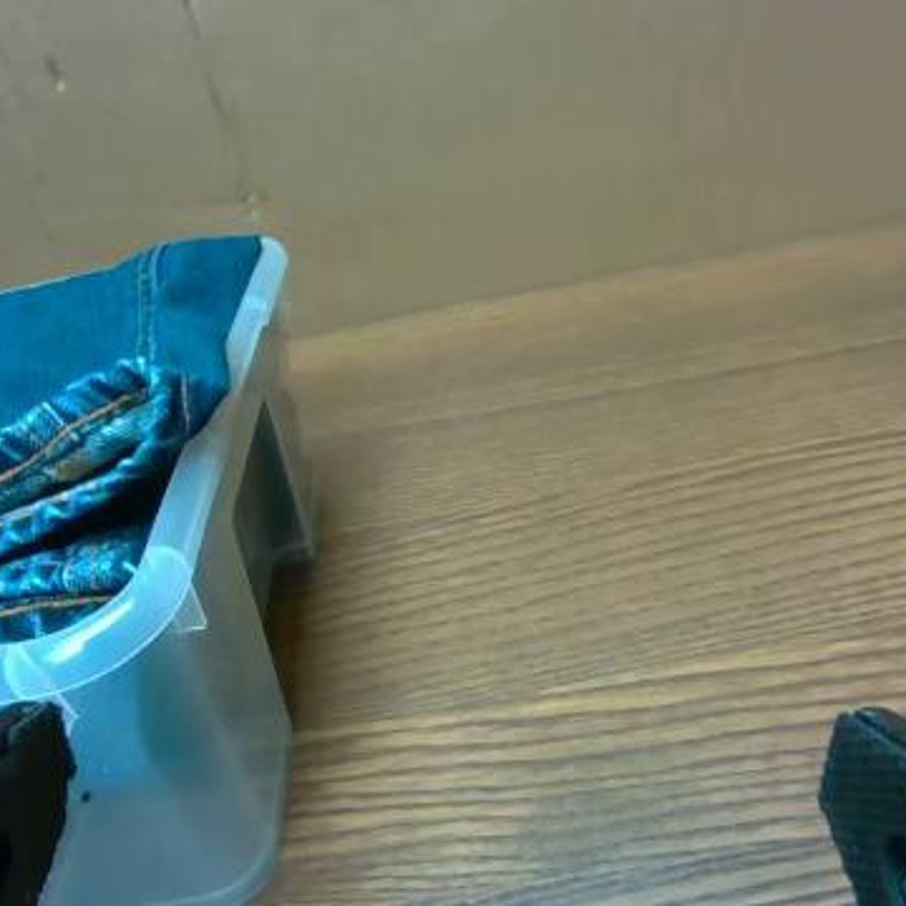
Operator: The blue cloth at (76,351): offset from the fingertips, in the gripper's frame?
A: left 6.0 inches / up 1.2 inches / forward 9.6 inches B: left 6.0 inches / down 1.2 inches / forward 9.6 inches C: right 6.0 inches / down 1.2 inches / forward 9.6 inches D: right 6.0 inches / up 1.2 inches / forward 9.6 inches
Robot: B
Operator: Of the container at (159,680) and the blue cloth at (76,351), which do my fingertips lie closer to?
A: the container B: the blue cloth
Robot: A
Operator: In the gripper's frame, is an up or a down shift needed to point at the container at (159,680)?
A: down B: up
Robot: A
